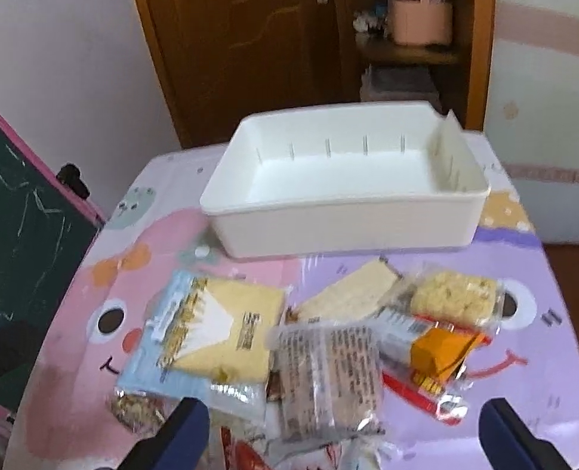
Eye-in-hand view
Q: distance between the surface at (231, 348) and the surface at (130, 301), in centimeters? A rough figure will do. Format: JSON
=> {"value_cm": 21}
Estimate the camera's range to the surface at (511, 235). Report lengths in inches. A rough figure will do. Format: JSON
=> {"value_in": 16}
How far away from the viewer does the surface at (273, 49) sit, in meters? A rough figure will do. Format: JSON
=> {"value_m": 1.49}
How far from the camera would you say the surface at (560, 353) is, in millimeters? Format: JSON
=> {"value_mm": 268}
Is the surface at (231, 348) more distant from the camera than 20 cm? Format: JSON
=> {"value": true}
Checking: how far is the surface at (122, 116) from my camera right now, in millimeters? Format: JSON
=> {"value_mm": 1358}
